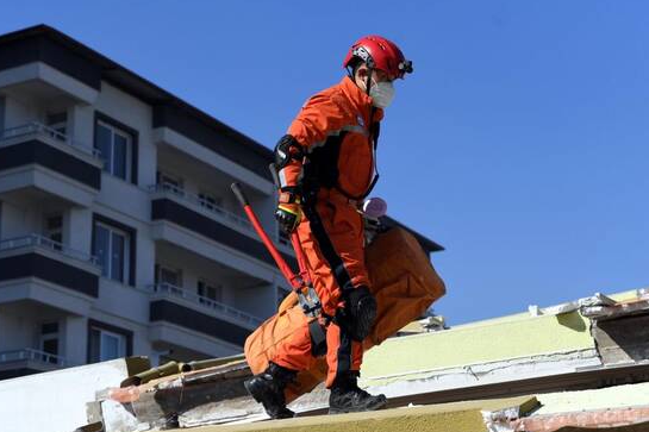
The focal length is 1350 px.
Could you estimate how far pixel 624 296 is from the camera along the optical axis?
342 inches

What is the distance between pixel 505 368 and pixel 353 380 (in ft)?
6.07

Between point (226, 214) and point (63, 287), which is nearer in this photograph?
point (63, 287)

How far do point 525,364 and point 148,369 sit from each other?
8.71ft

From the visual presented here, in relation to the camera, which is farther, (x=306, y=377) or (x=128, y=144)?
(x=128, y=144)

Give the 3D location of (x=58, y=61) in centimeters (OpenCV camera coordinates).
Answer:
(-716, -417, 3631)

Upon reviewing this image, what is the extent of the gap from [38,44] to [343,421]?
103 ft

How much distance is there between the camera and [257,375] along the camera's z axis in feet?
23.5

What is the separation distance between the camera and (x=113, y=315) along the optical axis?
123ft

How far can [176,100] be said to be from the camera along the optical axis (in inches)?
1605

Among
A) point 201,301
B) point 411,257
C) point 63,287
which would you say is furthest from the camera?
point 201,301

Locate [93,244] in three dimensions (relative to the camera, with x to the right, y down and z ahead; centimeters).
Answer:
(-646, 80, 3762)

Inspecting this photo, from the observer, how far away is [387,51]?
7.25 m

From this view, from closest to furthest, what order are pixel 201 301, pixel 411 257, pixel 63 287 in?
pixel 411 257 → pixel 63 287 → pixel 201 301

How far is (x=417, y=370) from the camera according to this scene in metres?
8.72

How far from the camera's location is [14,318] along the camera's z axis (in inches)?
1375

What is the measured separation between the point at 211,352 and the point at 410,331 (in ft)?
101

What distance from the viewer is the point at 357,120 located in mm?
7136

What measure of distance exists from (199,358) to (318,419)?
112 ft

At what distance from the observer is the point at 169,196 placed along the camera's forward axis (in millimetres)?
39837

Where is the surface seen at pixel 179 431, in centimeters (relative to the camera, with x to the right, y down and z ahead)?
(-68, 101, 630)

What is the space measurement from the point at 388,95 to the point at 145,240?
32.7 meters

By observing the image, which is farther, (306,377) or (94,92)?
(94,92)
